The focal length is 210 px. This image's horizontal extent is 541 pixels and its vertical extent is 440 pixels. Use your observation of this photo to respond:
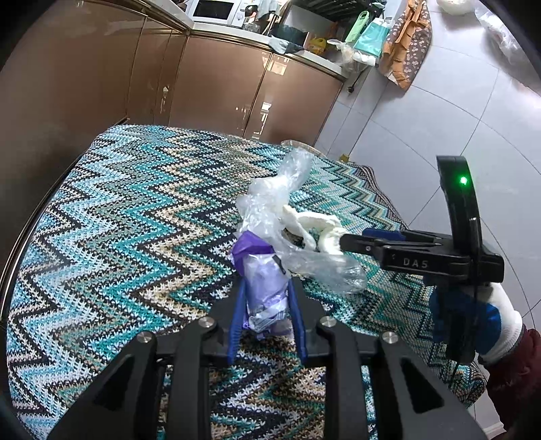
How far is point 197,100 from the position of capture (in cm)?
91.6

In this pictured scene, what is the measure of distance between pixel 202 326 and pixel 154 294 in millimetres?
85

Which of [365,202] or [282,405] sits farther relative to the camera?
[365,202]

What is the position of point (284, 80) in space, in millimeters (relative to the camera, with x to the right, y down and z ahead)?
(88, -793, 914)

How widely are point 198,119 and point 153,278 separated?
1.117 metres

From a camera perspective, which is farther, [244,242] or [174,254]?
[174,254]

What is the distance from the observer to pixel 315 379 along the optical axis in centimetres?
12.5

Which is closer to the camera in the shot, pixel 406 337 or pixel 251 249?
pixel 251 249

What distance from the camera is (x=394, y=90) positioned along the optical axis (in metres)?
0.757

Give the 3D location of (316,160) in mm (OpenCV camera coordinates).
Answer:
(103, -142, 415)

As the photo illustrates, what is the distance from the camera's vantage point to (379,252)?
0.533 feet

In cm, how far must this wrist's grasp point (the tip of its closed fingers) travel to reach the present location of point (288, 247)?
5.0

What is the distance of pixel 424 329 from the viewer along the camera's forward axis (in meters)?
0.192

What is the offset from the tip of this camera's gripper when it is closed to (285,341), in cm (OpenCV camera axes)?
(1.4, 5.3, 1.2)

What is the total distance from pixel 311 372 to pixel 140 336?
12.6 cm

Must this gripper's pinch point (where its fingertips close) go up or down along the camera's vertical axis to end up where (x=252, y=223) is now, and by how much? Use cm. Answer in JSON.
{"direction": "up", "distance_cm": 3.8}

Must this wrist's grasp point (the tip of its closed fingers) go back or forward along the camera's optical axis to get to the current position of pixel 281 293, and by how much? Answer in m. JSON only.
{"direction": "back", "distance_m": 0.021}

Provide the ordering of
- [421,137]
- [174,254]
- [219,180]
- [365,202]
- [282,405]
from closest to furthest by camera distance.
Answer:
[282,405] < [174,254] < [219,180] < [365,202] < [421,137]

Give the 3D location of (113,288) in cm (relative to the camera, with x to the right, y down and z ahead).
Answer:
(-11.6, 4.5, 12.0)

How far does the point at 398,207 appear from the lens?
78.9 cm

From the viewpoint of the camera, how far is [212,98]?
0.927 meters

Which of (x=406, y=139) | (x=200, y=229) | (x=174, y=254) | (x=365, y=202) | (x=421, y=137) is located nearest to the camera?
(x=174, y=254)

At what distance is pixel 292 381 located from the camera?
0.120 metres

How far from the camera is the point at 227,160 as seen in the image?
0.297 metres

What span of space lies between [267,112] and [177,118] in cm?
51.3

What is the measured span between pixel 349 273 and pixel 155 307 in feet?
0.531

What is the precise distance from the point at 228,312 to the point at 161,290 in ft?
0.273
